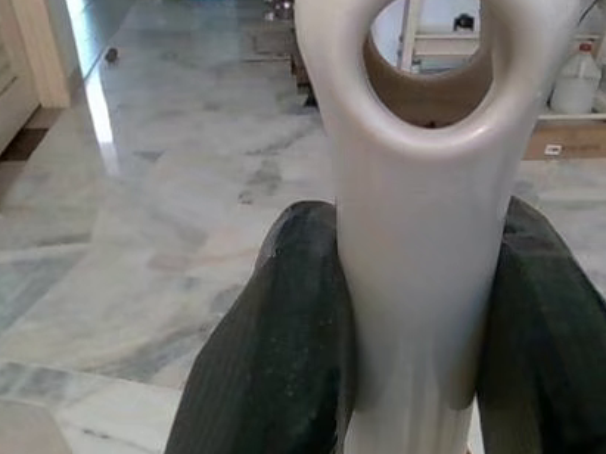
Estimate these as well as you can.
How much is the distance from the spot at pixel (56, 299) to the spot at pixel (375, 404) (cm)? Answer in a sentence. The distance from the spot at pixel (56, 299) to the spot at pixel (375, 404) is 132.6 cm.
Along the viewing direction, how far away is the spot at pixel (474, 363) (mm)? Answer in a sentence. The depth of the spot at pixel (474, 363) is 82 mm.
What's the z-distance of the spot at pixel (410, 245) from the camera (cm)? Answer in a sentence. Measured from the camera, the spot at pixel (410, 245) is 6.7 cm away.
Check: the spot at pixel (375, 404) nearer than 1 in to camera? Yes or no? no
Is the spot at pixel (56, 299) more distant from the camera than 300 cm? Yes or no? no
